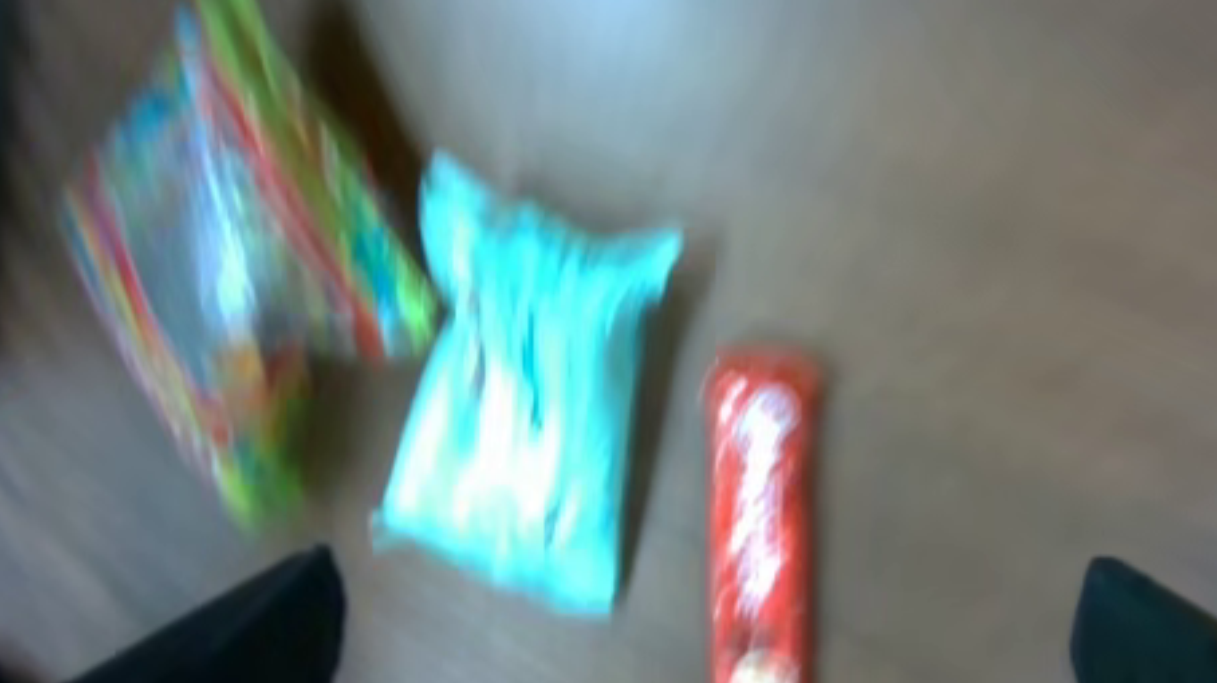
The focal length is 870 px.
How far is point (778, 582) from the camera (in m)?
0.257
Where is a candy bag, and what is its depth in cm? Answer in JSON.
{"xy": [247, 269], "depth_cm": 26.6}
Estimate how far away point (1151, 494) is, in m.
0.223
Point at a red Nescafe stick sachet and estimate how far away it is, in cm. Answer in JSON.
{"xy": [765, 384], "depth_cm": 25.0}
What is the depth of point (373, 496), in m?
0.329
